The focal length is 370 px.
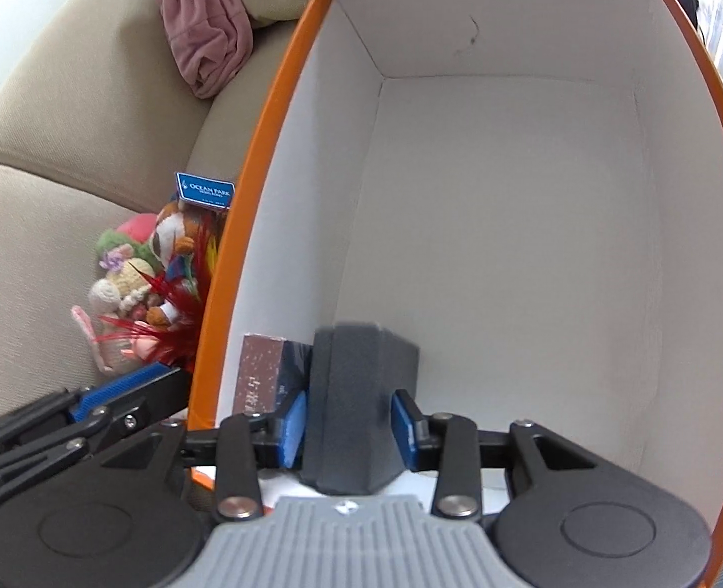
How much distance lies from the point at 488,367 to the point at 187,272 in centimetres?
21.8

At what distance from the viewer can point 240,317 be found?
162mm

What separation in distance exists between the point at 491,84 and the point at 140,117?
40.9cm

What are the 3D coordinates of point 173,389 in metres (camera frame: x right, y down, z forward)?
(-0.085, 0.042, 0.150)

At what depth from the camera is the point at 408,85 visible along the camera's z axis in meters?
0.27

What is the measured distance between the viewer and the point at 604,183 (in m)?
0.20

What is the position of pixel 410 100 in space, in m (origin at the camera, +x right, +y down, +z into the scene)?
(0.040, -0.154, 0.269)

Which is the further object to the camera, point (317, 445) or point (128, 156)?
point (128, 156)

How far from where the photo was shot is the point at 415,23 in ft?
0.69

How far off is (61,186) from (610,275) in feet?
1.72

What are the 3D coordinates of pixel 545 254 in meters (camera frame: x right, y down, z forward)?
(0.111, -0.024, 0.207)

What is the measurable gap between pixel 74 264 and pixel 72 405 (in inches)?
10.61

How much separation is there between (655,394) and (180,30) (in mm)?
580

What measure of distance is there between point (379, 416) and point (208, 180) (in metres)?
0.27

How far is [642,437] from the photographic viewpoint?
0.16 metres

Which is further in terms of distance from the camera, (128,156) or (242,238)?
(128,156)

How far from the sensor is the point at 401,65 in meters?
0.26

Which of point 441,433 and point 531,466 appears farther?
point 441,433

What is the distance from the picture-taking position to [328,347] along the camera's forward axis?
14.7 centimetres

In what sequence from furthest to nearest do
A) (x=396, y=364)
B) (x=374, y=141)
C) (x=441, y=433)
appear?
(x=374, y=141)
(x=396, y=364)
(x=441, y=433)

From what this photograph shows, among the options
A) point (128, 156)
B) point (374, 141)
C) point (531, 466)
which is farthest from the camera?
point (128, 156)

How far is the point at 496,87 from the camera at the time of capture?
243mm

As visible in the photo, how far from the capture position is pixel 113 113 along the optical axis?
34.9cm
